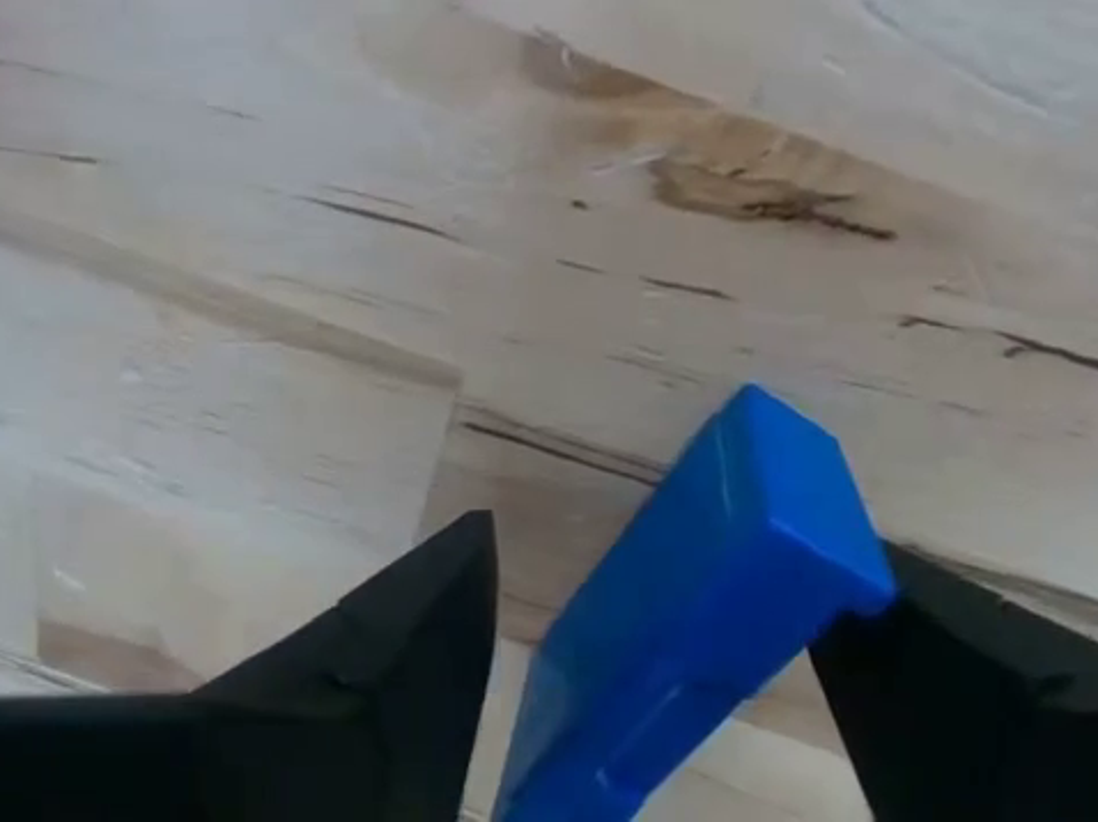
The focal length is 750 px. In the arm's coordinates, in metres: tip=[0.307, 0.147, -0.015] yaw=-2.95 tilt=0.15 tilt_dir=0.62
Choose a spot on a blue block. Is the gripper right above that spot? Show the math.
Blue block: at (745, 556)
Where the gripper would land: (662, 531)
Gap right in the image ~ 0.009 m
Gap up in the image ~ 0.018 m, ignoring height (the point only appears below the landing spot because of the viewpoint)
Image right, in the arm's axes = (cos(yaw), sin(yaw)) = (cos(-2.95), sin(-2.95)) = (-0.982, -0.190)
Image up, in the arm's axes = (-sin(yaw), cos(yaw)) = (0.190, -0.982)
Move = gap right * image right + gap up * image up = 0.009 * (-0.982, -0.190) + 0.018 * (0.190, -0.982) = (-0.005, -0.019) m
Goal = tip + move = (0.307, 0.147) + (-0.005, -0.019) = (0.302, 0.128) m
Distance to move = sqrt((-0.005)**2 + (-0.019)**2) = 0.01965 m
Lined up (within 0.02 m)? 0.01965 < 0.02, so yes
